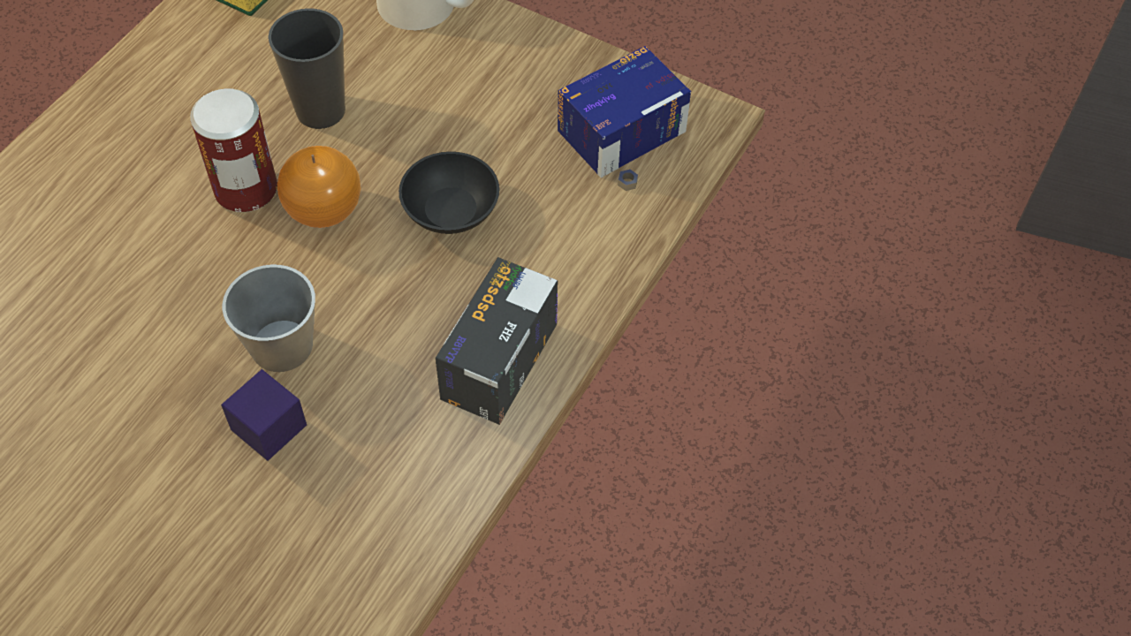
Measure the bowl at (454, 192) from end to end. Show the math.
Real span ≈ 10.2 cm
Opposite edges: (398, 192), (498, 192)
Span in the image = 498 - 398 = 100 px
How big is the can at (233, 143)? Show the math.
Real span ≈ 13.0 cm
Opposite edges: (217, 90), (254, 209)
Span in the image = √((254 - 217)² + (209 - 90)²) = 125 px
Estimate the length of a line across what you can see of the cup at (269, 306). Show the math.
Real span ≈ 9.9 cm
Opposite edges: (269, 265), (269, 370)
Span in the image = 370 - 265 = 105 px
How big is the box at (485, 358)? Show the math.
Real span ≈ 14.4 cm
Opposite edges: (458, 407), (535, 272)
Span in the image = √((535 - 458)² + (407 - 272)²) = 155 px
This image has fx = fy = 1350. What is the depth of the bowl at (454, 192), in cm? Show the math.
Depth = focal length × real span / span in the image = 1350 × 10.2 / 100 = 137.7 cm
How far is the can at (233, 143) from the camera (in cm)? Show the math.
Depth = focal length × real span / span in the image = 1350 × 13.0 / 125 = 140.4 cm
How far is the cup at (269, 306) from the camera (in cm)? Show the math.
Depth = focal length × real span / span in the image = 1350 × 9.9 / 105 = 127.3 cm
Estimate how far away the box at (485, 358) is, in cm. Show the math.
Depth = focal length × real span / span in the image = 1350 × 14.4 / 155 = 125.4 cm
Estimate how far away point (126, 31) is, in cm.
282.9
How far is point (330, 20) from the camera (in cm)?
140.7
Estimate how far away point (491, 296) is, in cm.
125.6
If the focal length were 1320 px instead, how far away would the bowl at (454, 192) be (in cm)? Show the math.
Depth = focal length × real span / span in the image = 1320 × 10.2 / 100 = 134.6 cm
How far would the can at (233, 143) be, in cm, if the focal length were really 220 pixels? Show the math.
Depth = focal length × real span / span in the image = 220 × 13.0 / 125 = 22.9 cm
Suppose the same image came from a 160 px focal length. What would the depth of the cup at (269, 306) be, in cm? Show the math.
Depth = focal length × real span / span in the image = 160 × 9.9 / 105 = 15.1 cm
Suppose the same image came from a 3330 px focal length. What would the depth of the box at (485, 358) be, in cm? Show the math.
Depth = focal length × real span / span in the image = 3330 × 14.4 / 155 = 309.4 cm
